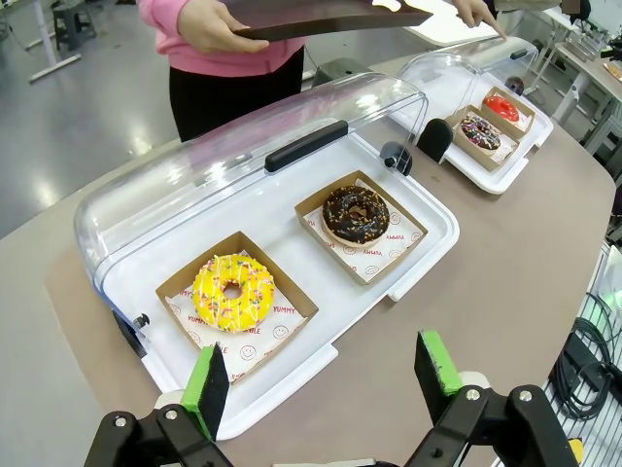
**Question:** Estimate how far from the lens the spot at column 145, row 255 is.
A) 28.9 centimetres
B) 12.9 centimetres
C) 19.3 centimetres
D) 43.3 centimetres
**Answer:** D)

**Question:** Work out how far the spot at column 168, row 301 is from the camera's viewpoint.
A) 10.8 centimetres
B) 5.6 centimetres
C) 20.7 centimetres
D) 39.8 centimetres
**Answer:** D)

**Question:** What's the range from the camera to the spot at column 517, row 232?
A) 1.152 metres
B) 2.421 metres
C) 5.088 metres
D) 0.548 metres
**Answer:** D)

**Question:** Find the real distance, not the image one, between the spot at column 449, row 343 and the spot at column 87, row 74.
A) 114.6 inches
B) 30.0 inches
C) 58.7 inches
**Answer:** A)

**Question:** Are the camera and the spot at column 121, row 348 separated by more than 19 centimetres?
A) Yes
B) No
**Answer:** A)

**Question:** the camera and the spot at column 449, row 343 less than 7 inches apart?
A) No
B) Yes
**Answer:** A)

